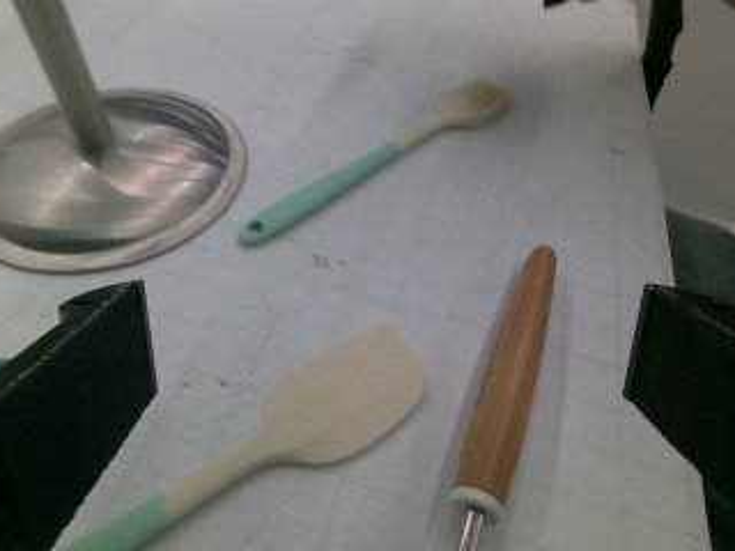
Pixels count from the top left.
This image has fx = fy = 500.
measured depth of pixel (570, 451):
0.189 meters
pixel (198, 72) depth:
0.331 meters
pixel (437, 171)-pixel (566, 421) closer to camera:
pixel (566, 421)
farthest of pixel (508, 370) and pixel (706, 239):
pixel (706, 239)
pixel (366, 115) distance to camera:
0.313 meters
